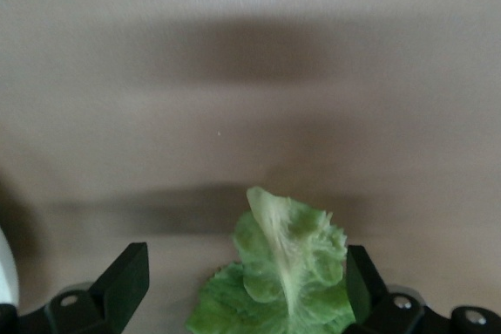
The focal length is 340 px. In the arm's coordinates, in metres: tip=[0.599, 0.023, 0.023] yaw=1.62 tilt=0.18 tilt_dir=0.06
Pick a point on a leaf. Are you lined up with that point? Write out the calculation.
Leaf: pixel (283, 277)
Where the gripper would land: (252, 234)
Gap right in the image: about 0.016 m
Gap up in the image: about -0.019 m
Image right, in the arm's axes = (cos(yaw), sin(yaw)) = (cos(1.62), sin(1.62)) = (-0.049, 0.999)
Image up, in the arm's axes = (-sin(yaw), cos(yaw)) = (-0.999, -0.049)
Move = gap right * image right + gap up * image up = 0.016 * (-0.049, 0.999) + (-0.019) * (-0.999, -0.049) = (0.018, 0.017) m
New position = tip + move = (0.599, 0.023) + (0.018, 0.017) = (0.617, 0.040) m
Distance to move = sqrt(0.018^2 + 0.017^2) = 0.025 m
Lined up (within 0.02 m)? 0.025 >= 0.02, so no
